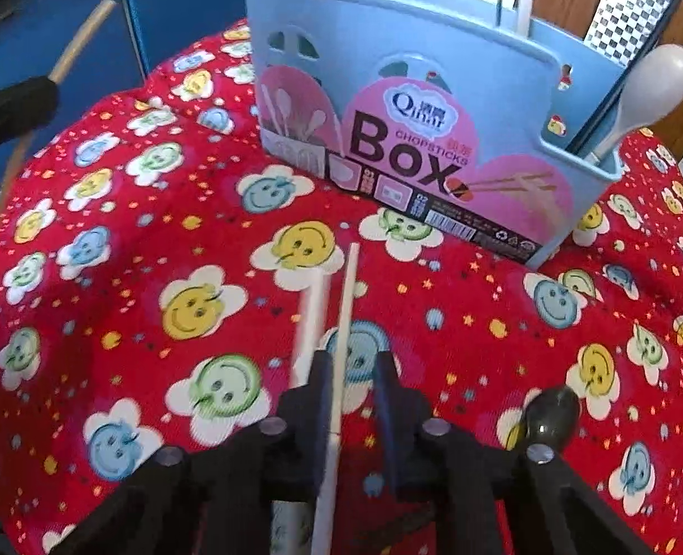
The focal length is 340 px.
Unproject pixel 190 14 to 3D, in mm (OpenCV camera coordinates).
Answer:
(-316, -540, 498)

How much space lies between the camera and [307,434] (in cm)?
7.9

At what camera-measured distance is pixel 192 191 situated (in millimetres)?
178

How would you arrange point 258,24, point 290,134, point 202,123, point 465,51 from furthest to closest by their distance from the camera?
point 202,123 > point 290,134 > point 258,24 > point 465,51

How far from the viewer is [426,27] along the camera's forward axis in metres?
0.094

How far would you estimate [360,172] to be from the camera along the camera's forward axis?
17.1 cm

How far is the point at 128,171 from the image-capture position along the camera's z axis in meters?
0.186

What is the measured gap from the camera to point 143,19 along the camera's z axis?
0.431 meters

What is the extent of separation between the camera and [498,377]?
0.431 feet

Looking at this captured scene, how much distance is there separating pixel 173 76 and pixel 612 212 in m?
0.384

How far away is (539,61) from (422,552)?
0.180 metres

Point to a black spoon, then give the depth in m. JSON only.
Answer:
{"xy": [551, 415], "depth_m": 0.119}

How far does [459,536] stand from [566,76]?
191 mm

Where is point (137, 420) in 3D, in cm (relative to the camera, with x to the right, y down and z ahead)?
(-8.6, 6.0, 11.7)

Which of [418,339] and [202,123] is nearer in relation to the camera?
[418,339]

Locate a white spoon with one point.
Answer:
[657,78]

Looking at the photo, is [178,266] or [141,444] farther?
[178,266]

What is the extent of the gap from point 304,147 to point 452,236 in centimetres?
9.3

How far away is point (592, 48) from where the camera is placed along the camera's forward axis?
104mm
